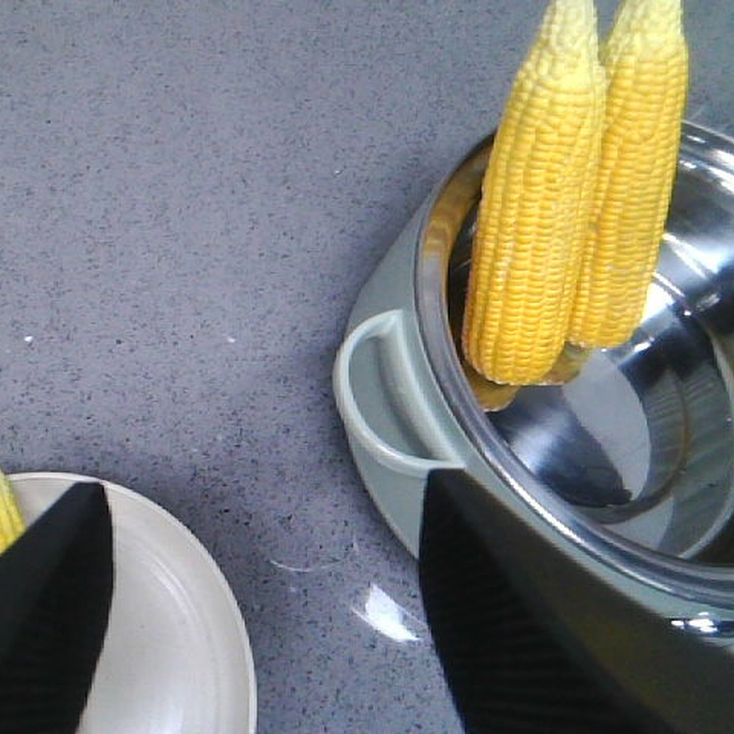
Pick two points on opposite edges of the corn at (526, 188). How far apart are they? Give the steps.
Real size: about 4.6 cm
Endpoints: (485, 181), (592, 200)
Apparent size = sqrt((592 - 485)^2 + (200 - 181)^2) = 109 px
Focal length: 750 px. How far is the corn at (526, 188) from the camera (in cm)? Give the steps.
Depth = focal length * real size / apparent size = 750 * 4.6 / 109 = 31.7 cm
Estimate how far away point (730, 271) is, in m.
0.40
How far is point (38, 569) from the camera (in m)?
0.09
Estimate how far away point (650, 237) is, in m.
0.35
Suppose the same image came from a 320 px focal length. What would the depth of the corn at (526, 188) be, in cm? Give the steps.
Depth = focal length * real size / apparent size = 320 * 4.6 / 109 = 13.5 cm
